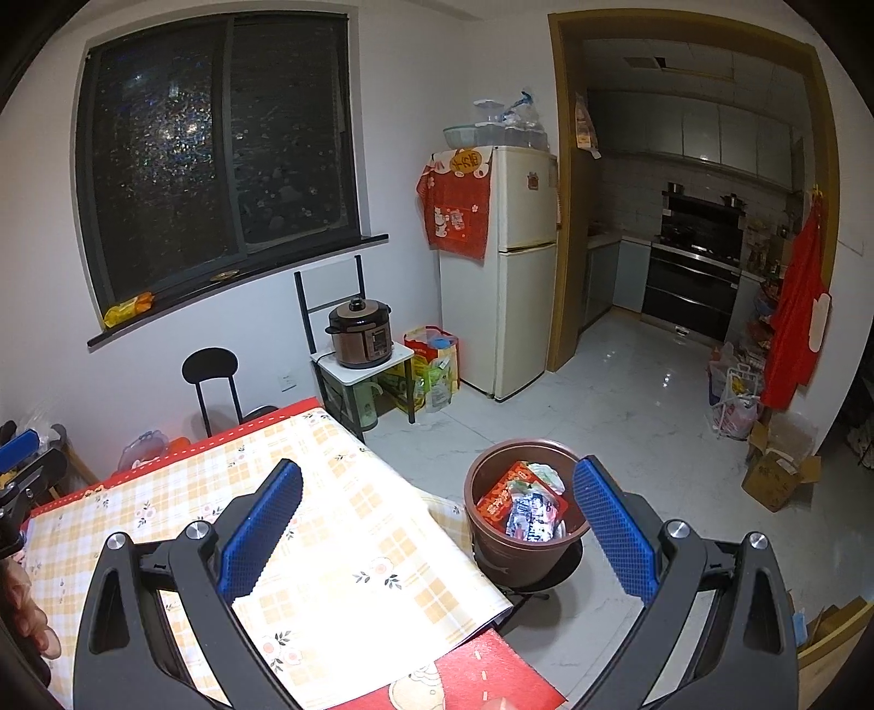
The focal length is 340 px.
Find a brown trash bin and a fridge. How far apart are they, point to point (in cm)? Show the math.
Brown trash bin: pixel (514, 563), depth ≈ 53.7 cm
Fridge: pixel (496, 301), depth ≈ 164.2 cm
Gap in the image plane ≈ 69.9 cm
Depth gap = 164.2 - 53.7 = 110.5 cm
Straight-line distance = sqrt(gap in the image plane^2 + depth gap^2) = sqrt(69.9^2 + 110.5^2) = 130.8 cm
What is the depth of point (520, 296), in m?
1.674
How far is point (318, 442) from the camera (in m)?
0.649
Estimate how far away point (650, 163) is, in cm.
240.6
